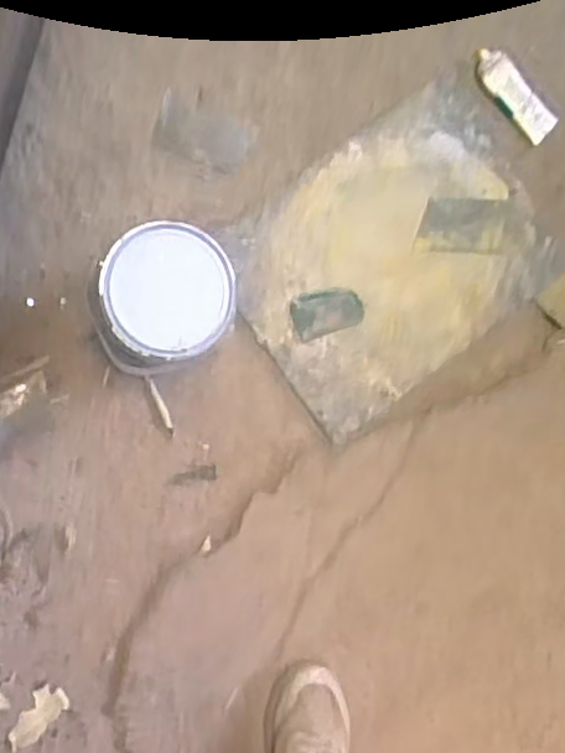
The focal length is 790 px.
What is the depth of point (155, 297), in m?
0.878
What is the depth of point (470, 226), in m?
1.085
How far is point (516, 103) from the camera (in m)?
1.077
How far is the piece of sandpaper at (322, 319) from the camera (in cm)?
106.7
